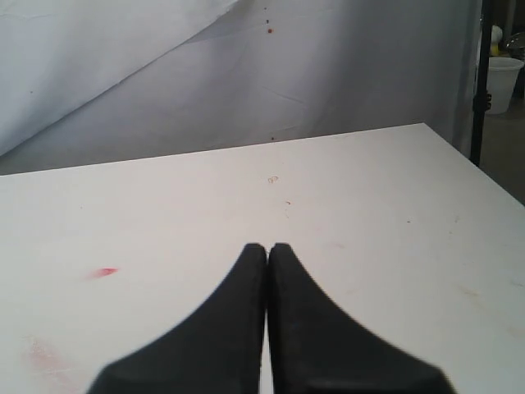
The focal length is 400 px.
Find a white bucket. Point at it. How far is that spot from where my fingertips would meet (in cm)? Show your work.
Where the fingertips would meet: at (266, 294), depth ≈ 12.0 cm
White bucket: at (504, 69), depth ≈ 241.3 cm
Forward = object depth - fingertip depth = 241.3 - 12.0 = 229.3 cm
Right of the fingertips ≈ 143.1 cm
Down from the fingertips ≈ -69.3 cm
Straight-line distance = sqrt(forward^2 + right^2 + down^2) = sqrt(229.3^2 + 143.1^2 + (-69.3)^2) = 279.0 cm
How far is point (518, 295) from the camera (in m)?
0.358
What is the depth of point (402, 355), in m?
0.063
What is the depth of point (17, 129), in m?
0.933
